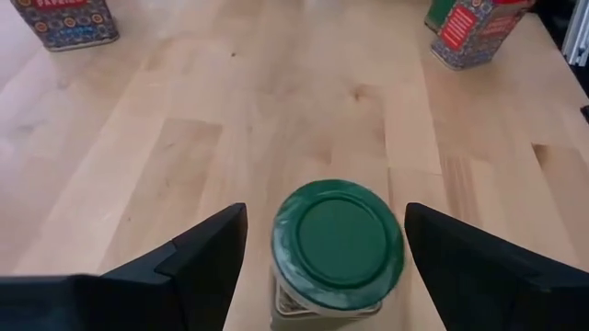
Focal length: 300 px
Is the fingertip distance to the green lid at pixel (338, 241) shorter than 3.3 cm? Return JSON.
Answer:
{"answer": true}
